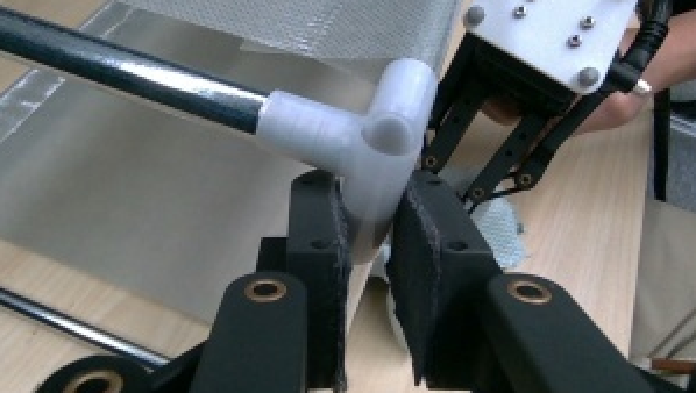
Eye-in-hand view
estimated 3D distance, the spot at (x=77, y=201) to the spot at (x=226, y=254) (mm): 100
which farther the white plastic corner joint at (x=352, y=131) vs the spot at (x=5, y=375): spot at (x=5, y=375)
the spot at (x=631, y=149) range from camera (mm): 388
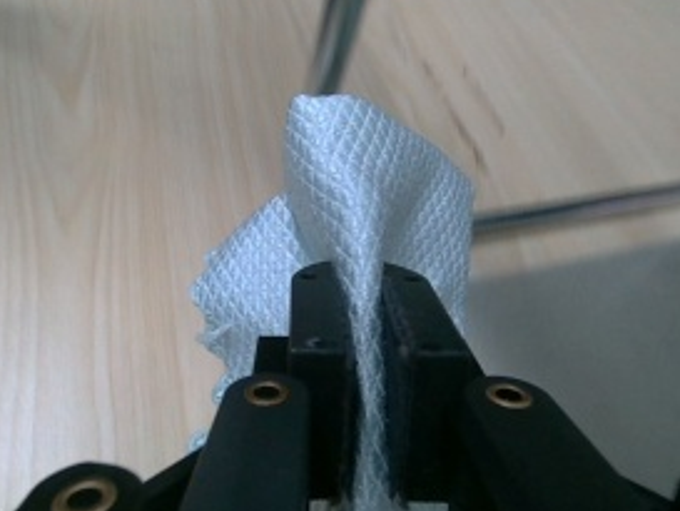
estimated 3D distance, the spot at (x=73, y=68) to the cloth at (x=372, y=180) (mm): 222
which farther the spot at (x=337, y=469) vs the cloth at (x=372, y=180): cloth at (x=372, y=180)
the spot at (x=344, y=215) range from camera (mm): 97
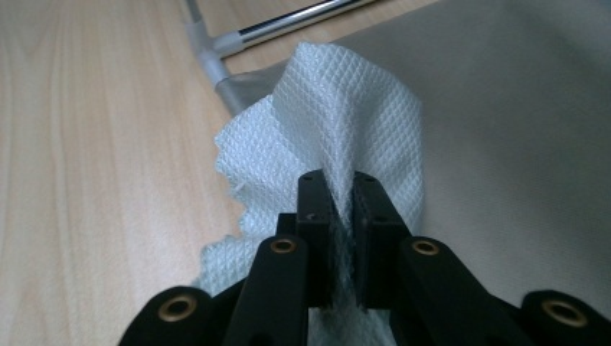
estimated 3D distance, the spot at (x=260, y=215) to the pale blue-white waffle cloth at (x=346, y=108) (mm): 43
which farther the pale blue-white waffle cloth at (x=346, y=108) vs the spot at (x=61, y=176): spot at (x=61, y=176)
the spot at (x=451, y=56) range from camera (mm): 175
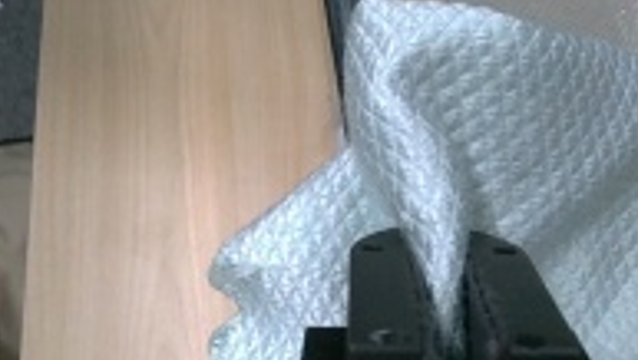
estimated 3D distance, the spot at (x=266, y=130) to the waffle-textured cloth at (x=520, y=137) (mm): 243
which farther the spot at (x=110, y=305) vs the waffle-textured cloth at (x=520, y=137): spot at (x=110, y=305)
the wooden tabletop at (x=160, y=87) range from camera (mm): 394
